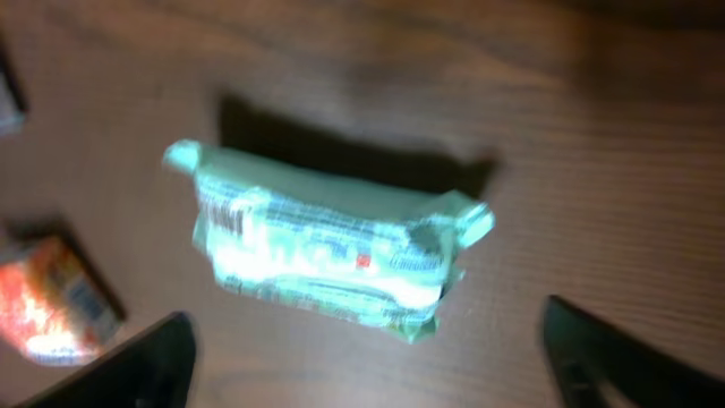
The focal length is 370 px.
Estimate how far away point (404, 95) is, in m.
0.14
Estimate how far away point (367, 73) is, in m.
0.14
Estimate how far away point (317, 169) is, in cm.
16.1
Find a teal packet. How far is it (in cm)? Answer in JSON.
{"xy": [335, 245], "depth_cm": 13.7}
